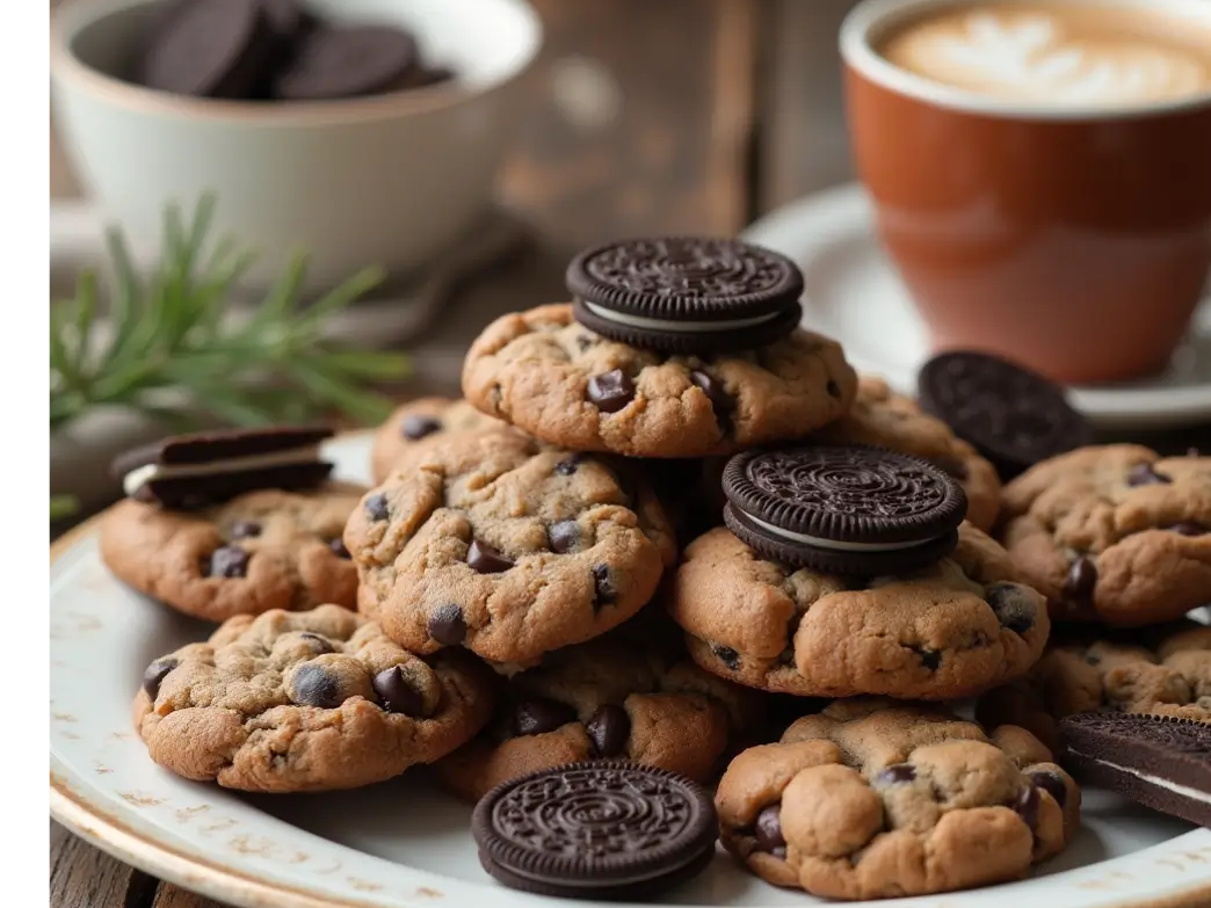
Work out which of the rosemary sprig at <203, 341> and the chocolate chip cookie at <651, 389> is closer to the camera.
It's the chocolate chip cookie.
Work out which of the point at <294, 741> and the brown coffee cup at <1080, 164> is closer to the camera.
It's the point at <294, 741>.
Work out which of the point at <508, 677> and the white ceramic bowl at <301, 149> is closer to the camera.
It's the point at <508, 677>.
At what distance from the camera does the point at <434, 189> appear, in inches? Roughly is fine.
Maybe 28 in.
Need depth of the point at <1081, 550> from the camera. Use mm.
Approximately 525 mm.
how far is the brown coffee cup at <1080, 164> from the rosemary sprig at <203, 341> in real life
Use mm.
210 mm or so.
